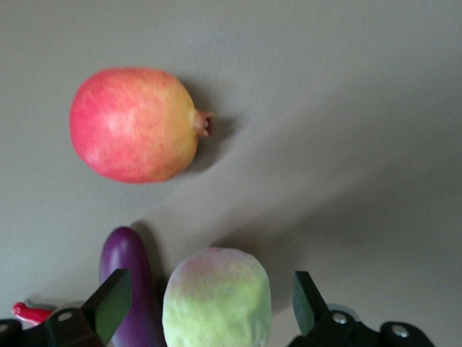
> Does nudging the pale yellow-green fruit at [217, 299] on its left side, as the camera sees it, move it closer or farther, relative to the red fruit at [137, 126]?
farther
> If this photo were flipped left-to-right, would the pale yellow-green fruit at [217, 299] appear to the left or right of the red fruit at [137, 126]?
left
